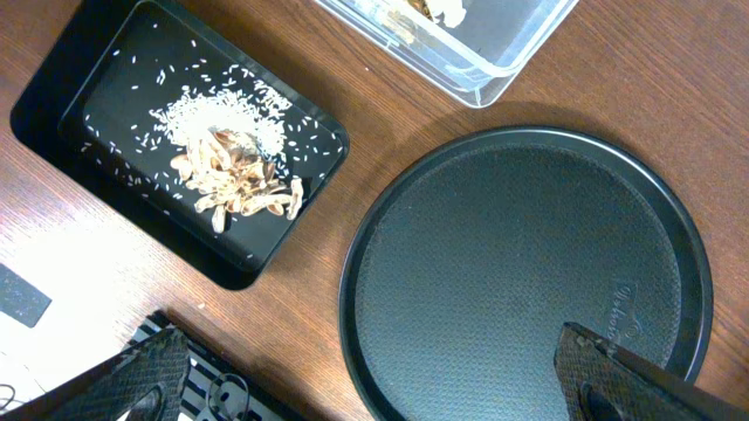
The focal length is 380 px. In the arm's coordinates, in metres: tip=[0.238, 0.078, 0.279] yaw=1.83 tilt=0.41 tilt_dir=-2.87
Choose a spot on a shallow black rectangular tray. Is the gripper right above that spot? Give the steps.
Shallow black rectangular tray: pixel (82, 107)
Spot straight below the gripper: (377, 231)
Offset right in the picture ≈ -0.299 m
Offset up in the picture ≈ 0.123 m
Picture right, in the arm's axes = (cos(yaw), sin(yaw)) = (cos(1.83), sin(1.83)) = (-0.256, 0.967)
Picture up, in the arm's axes = (-sin(yaw), cos(yaw)) = (-0.967, -0.256)
Move = offset right × picture right + offset up × picture up = -0.299 × (-0.256, 0.967) + 0.123 × (-0.967, -0.256) = (-0.042, -0.321) m
Target = tip + move = (0.238, 0.078) + (-0.042, -0.321) = (0.196, -0.243) m
Length of the move = √((-0.042)² + (-0.321)²) = 0.324 m
Lined up (within 0.02 m)? 0.324 ≥ 0.02, so no
